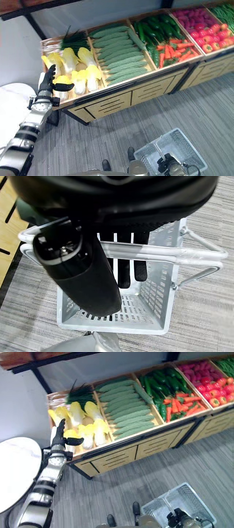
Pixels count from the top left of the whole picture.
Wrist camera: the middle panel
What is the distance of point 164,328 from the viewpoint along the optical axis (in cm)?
27.7

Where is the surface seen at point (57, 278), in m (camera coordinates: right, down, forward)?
(-0.033, 0.006, 0.062)

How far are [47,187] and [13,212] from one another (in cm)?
71.4

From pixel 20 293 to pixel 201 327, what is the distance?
999 millimetres

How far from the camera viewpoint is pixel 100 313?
0.100 m

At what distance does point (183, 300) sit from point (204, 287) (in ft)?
0.463

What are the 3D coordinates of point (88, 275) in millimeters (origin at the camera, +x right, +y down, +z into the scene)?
(-16, 5, 65)

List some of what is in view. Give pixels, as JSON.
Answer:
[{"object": "basket", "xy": [157, 297]}]

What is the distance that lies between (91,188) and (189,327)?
0.725 metres

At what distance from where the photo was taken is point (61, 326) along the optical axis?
0.262m

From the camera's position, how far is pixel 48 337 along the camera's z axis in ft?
1.883

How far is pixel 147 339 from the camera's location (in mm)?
558

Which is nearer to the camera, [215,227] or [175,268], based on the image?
[175,268]

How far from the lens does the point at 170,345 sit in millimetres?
546

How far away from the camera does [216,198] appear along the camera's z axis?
74.2 cm

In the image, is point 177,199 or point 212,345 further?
point 212,345

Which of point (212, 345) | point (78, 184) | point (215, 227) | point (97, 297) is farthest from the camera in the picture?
point (215, 227)

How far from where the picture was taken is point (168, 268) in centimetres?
27.2
